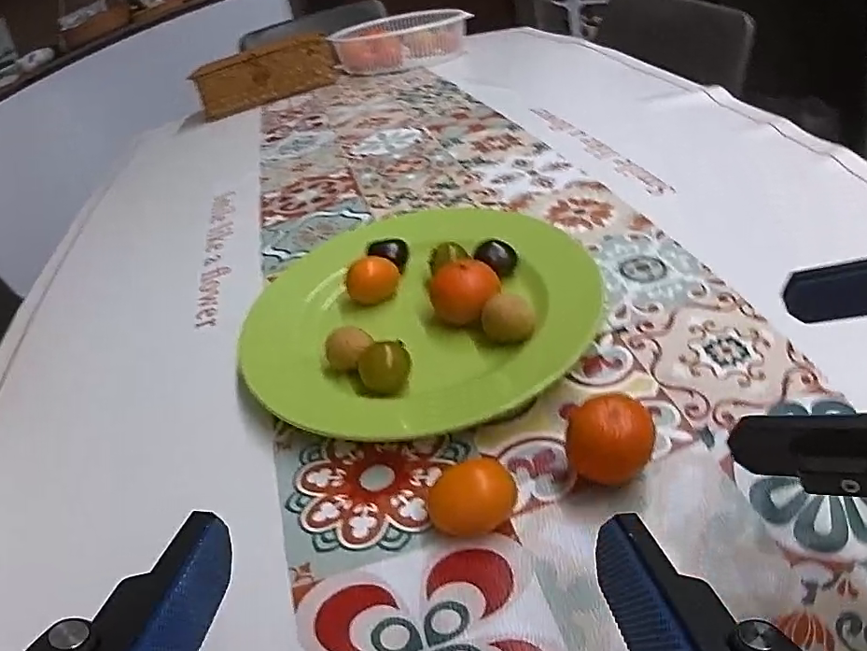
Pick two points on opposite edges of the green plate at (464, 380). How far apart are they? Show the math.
True size ≈ 21.5 cm
Opposite edges: (238, 355), (602, 292)
Size in the image = sqrt((602 - 238)^2 + (355 - 292)^2) = 369 px
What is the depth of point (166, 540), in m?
0.26
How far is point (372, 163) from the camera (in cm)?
57.9
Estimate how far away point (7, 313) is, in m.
0.93
